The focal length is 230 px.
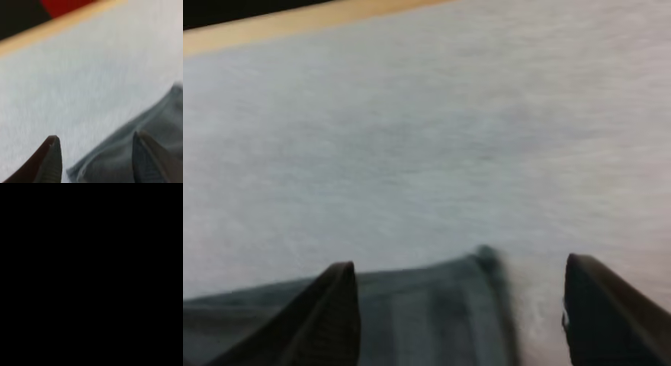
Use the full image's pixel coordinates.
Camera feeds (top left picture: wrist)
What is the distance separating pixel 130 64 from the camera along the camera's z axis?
441 millimetres

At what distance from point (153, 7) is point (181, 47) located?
0.121 metres

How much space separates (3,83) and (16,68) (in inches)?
1.48

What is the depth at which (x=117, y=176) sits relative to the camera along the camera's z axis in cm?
33.2

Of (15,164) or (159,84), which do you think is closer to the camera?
(15,164)

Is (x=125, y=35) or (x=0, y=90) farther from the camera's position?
(x=125, y=35)

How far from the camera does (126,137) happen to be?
0.364 meters

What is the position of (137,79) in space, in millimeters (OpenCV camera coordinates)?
(82, -21, 423)

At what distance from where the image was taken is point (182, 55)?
0.453 meters

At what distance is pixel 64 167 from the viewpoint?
33.8 cm

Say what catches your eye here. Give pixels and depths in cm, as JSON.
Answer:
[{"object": "towel", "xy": [171, 114], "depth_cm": 38.6}]

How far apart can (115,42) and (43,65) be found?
0.149m

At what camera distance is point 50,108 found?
1.277 ft

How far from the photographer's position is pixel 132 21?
0.500 metres

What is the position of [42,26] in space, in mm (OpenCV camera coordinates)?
(-104, -137, 490)

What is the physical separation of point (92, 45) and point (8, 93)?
0.606 ft

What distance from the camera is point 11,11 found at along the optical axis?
514 millimetres

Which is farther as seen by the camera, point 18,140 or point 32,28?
point 32,28
